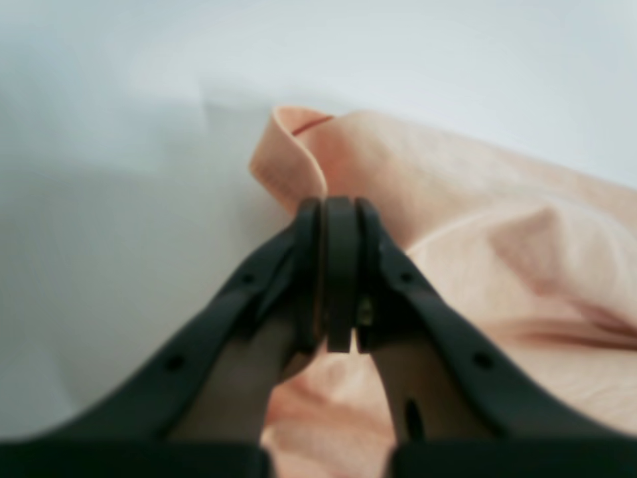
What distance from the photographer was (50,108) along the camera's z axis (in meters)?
0.133

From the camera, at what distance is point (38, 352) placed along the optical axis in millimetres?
120

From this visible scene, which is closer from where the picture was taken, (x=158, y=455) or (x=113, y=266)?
(x=158, y=455)

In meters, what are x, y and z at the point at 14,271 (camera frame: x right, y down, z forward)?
(-0.101, 0.011, 0.123)

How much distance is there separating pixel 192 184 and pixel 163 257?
0.096 ft

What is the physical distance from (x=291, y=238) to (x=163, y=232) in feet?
0.194

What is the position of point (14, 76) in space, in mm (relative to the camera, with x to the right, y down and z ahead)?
(-109, -58, 133)

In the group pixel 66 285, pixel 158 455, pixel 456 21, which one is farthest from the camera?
pixel 456 21

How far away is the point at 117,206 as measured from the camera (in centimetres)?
13.2

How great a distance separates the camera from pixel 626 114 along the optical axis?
0.612ft

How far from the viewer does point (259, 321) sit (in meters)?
0.082

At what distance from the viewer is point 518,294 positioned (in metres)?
0.155

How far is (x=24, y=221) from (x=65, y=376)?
0.054 metres

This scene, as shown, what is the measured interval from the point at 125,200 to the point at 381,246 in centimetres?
9.5

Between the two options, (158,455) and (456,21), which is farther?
(456,21)

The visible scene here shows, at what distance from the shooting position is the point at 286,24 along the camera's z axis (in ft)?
0.513

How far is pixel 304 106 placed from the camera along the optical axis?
0.144 meters

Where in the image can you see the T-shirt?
[498, 266]
